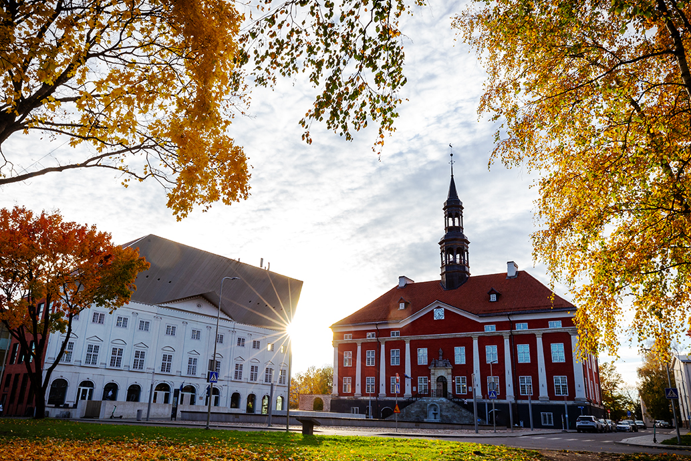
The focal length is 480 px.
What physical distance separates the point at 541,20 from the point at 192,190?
8592 millimetres

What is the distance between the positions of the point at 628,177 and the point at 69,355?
48.1m

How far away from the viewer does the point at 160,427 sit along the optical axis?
68.4ft

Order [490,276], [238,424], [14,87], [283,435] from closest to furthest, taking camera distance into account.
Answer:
[14,87]
[283,435]
[238,424]
[490,276]

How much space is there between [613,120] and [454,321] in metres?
49.4

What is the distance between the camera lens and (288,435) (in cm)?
1983

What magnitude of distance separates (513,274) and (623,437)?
90.0 ft

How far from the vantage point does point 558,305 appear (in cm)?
5284

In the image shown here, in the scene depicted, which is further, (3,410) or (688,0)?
(3,410)

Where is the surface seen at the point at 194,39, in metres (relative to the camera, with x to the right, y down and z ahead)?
(-2.54, -3.18, 8.13)

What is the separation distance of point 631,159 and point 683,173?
260 centimetres

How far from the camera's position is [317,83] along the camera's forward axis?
729 centimetres

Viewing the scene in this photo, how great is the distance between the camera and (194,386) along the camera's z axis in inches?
2118

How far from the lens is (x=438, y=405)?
50.9 meters

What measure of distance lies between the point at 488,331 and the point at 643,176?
47.3 meters

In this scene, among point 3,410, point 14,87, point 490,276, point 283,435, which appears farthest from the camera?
point 490,276

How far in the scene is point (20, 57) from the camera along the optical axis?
21.4ft

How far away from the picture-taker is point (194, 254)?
180 feet

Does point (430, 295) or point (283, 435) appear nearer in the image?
point (283, 435)

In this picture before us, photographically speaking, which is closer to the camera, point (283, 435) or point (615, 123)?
point (615, 123)

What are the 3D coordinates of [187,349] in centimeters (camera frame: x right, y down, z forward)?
(-1816, 1372, 5416)

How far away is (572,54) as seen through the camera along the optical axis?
1060 cm

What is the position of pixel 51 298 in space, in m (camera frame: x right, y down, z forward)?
(-15.62, 3.65, 24.88)
